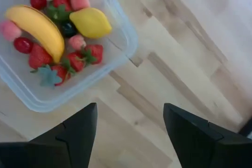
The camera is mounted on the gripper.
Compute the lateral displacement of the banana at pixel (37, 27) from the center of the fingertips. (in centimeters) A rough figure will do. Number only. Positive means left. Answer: 13
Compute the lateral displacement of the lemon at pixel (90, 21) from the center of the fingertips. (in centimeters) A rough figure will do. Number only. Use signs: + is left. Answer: 5
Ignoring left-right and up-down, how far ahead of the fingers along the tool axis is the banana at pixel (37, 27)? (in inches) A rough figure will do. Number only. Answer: 5
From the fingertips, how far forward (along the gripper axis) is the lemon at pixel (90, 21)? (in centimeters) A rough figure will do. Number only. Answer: 14
